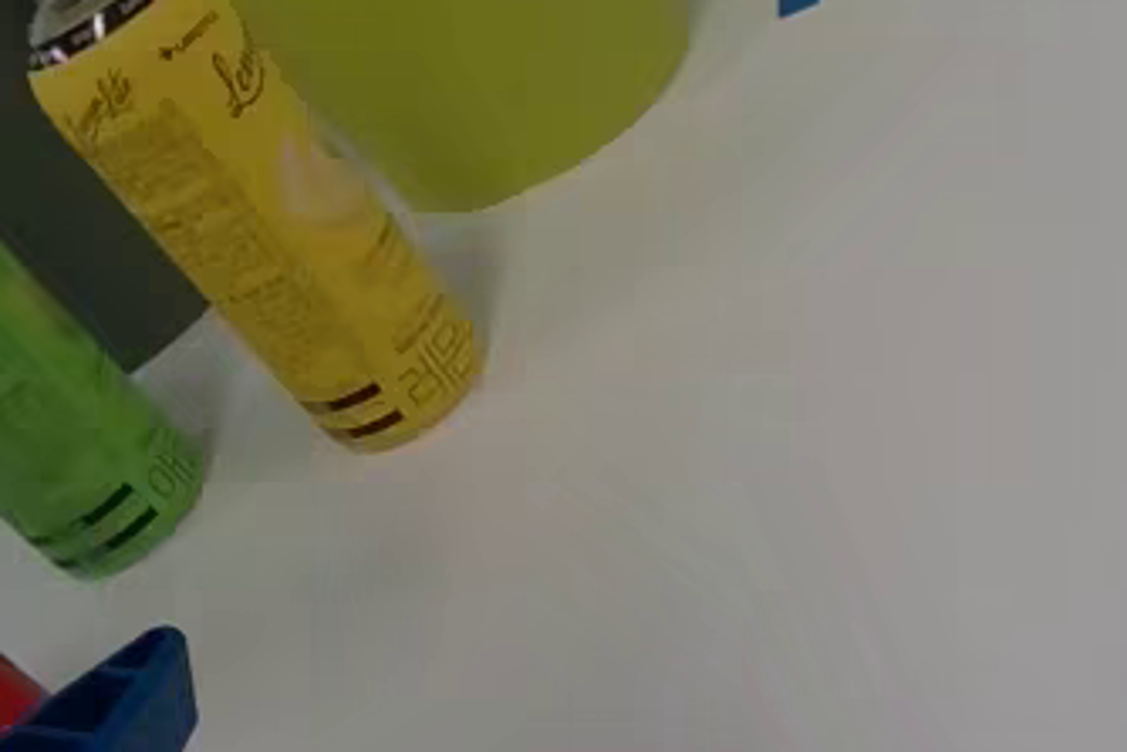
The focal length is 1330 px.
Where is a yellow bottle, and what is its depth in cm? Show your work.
Pixel: (150, 75)
Endpoints: (137, 216), (292, 92)
Apparent size = sqrt((292 - 137)^2 + (216 - 92)^2) = 198 px
Actual size ≈ 6.0 cm
Distance from the camera = focal length * actual size / apparent size = 1330 * 6.0 / 198 = 40.3 cm
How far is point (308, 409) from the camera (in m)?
0.46
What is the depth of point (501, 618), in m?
0.36
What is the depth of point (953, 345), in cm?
36.1
